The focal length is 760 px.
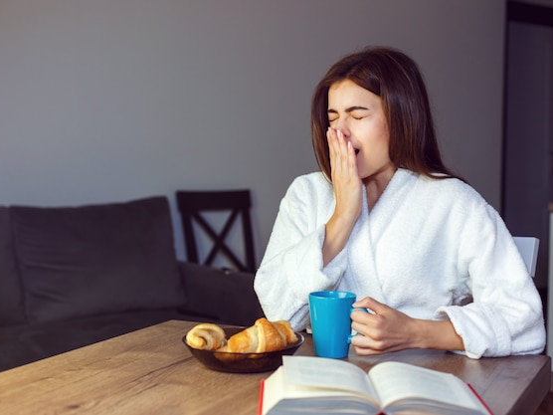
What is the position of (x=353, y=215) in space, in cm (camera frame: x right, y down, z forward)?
(15, 2, 151)

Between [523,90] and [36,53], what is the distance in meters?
3.67

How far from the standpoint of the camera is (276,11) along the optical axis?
390 centimetres

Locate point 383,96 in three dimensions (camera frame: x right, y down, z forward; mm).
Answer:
(214, -223, 1527)

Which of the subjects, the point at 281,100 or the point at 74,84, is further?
the point at 281,100

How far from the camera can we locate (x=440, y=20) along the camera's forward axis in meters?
4.84

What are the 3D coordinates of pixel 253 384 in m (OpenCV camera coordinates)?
(-0.03, 0.26, 1.12)

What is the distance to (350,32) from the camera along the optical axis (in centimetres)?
426

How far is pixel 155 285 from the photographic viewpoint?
3.01m

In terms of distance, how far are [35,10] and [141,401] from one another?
2461 mm

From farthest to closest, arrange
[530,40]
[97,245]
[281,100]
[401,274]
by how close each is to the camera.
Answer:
[530,40], [281,100], [97,245], [401,274]

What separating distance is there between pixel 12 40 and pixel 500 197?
3440 millimetres

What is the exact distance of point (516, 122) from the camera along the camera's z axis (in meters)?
5.51

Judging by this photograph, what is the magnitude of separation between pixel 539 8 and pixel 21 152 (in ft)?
12.7

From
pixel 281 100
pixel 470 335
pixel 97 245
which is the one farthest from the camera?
pixel 281 100

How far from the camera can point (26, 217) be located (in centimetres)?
288

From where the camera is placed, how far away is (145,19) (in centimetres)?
343

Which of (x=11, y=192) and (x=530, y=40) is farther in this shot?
(x=530, y=40)

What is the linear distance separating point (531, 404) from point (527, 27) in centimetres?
482

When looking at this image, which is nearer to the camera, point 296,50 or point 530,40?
point 296,50

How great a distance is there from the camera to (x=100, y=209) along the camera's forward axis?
3070 mm

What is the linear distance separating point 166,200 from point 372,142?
186 centimetres

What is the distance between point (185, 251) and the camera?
3.62 m
